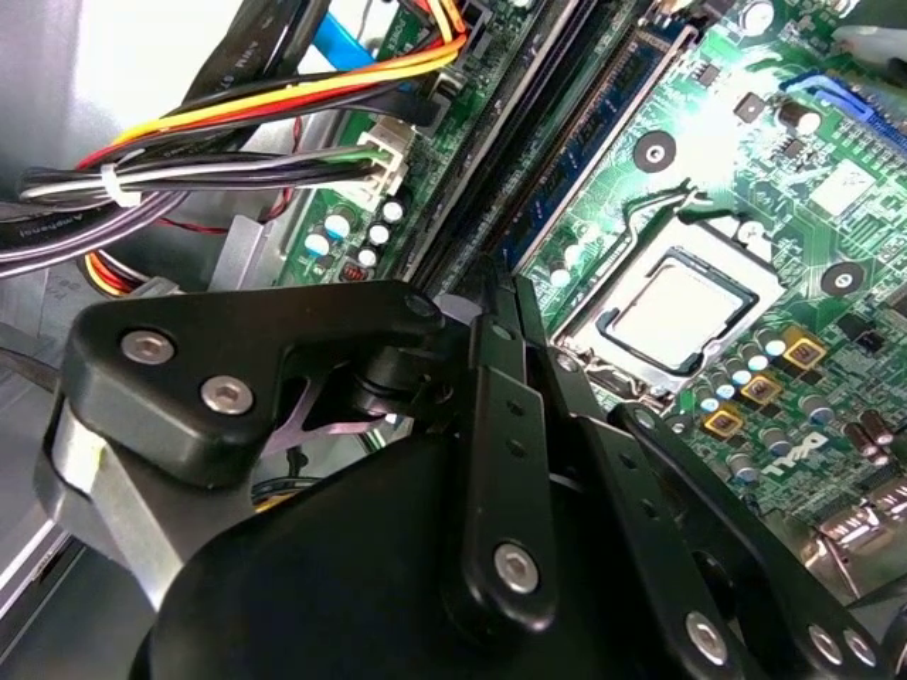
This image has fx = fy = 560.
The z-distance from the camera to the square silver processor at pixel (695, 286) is 17.4 cm.
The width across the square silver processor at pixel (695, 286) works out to 5.8 cm.
